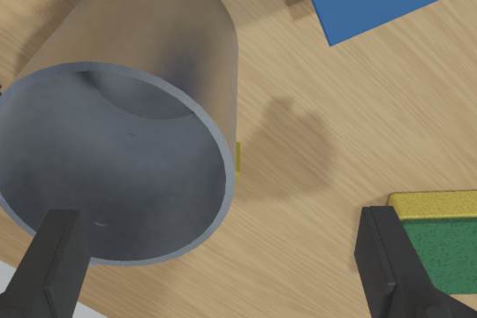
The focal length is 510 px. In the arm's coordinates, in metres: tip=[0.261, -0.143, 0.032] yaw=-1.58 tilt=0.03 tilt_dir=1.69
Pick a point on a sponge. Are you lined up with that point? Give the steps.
Sponge: pixel (462, 238)
Where the gripper would land: (231, 57)
Gap right in the image ≈ 0.133 m
Gap up in the image ≈ -0.099 m
Image right, in the arm's axes = (cos(yaw), sin(yaw)) = (cos(-1.58), sin(-1.58)) = (-0.009, -1.000)
Image up, in the arm's axes = (-sin(yaw), cos(yaw)) = (1.000, -0.009)
Move = gap right * image right + gap up * image up = 0.133 * (-0.009, -1.000) + (-0.099) * (1.000, -0.009) = (-0.100, -0.132) m
Target = tip + move = (0.261, -0.143) + (-0.100, -0.132) = (0.161, -0.275) m
Length of the move = sqrt((-0.100)^2 + (-0.132)^2) = 0.166 m
Lined up (within 0.02 m)? 0.166 >= 0.02, so no
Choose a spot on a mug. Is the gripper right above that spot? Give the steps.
Mug: pixel (123, 128)
Where the gripper would land: (231, 57)
Gap right in the image ≈ -0.057 m
Gap up in the image ≈ -0.033 m
Image right, in the arm's axes = (cos(yaw), sin(yaw)) = (cos(-1.58), sin(-1.58)) = (-0.009, -1.000)
Image up, in the arm's axes = (-sin(yaw), cos(yaw)) = (1.000, -0.009)
Move = gap right * image right + gap up * image up = -0.057 * (-0.009, -1.000) + (-0.033) * (1.000, -0.009) = (-0.032, 0.057) m
Target = tip + move = (0.261, -0.143) + (-0.032, 0.057) = (0.229, -0.086) m
Length of the move = sqrt((-0.032)^2 + 0.057^2) = 0.065 m
Lined up (within 0.02 m)? 0.065 >= 0.02, so no
